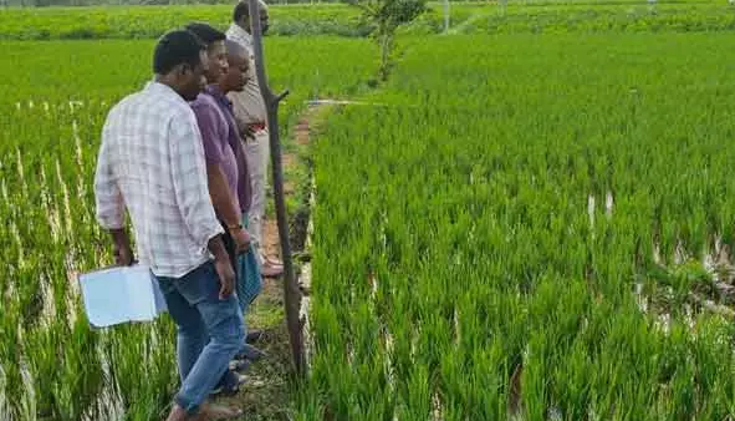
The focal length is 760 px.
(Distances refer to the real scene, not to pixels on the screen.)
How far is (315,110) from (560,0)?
100 feet

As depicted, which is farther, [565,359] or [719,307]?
[719,307]

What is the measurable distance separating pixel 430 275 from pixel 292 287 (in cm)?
91

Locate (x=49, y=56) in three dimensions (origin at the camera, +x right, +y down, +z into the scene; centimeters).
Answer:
(-746, -360, 1792)

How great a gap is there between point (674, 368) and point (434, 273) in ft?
3.98

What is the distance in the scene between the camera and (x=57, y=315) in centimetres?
338

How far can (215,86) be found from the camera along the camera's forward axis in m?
2.98

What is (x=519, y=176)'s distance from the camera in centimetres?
548

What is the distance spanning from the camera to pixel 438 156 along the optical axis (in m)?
6.21

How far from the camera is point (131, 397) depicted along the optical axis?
2811 millimetres

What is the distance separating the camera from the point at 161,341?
3.10m

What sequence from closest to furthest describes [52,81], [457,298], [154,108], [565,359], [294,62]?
[154,108]
[565,359]
[457,298]
[52,81]
[294,62]

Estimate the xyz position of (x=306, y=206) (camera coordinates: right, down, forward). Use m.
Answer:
(-0.45, -0.03, 5.58)

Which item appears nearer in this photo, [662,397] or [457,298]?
[662,397]

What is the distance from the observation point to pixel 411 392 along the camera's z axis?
248cm

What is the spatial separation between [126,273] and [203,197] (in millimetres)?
363

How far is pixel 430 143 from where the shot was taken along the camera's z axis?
270 inches

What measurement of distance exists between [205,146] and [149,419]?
3.15ft

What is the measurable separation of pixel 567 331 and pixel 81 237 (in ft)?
9.98

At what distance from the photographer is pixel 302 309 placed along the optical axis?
3721 millimetres

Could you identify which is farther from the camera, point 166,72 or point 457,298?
point 457,298

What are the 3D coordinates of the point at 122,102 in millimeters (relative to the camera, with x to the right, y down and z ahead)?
(-736, -323, 2293)

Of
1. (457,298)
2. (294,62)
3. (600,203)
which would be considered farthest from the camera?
(294,62)
